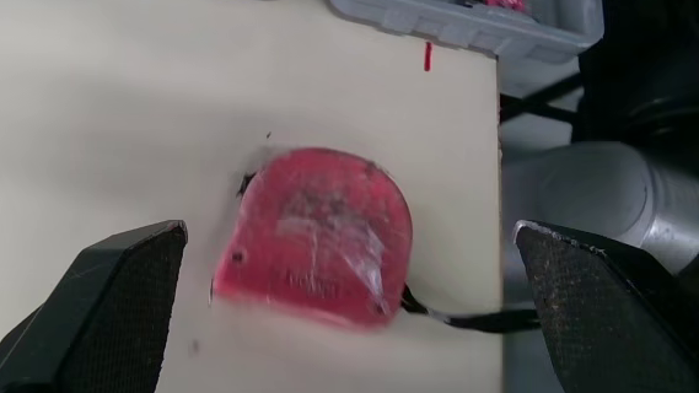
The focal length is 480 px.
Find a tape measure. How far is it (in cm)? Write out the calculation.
Position in the image: (318, 238)
Edge pixels: (370, 328), (401, 193)
Size in pixels = sqrt((401 - 370)^2 + (328 - 193)^2) = 139 px
Actual size: about 4.4 cm
Distance = focal length * actual size / size in pixels = 480 * 4.4 / 139 = 15.2 cm
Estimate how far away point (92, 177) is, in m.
0.159
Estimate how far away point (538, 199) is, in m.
0.297
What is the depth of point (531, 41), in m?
0.198
